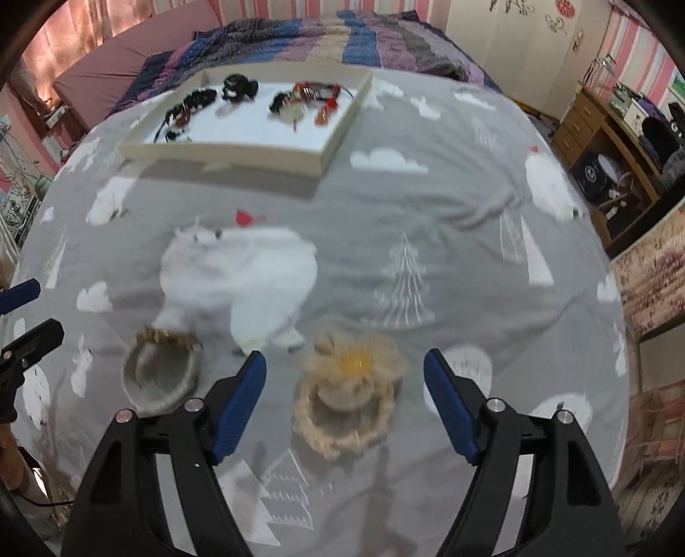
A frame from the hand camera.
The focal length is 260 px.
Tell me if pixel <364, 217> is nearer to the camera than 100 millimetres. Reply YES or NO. NO
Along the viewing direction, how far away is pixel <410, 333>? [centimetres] 18.7 centimetres
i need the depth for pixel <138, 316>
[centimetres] 18.3 centimetres
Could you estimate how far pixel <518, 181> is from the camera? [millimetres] 255 millimetres
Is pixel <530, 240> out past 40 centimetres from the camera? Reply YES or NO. NO
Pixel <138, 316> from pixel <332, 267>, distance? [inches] 7.2 inches
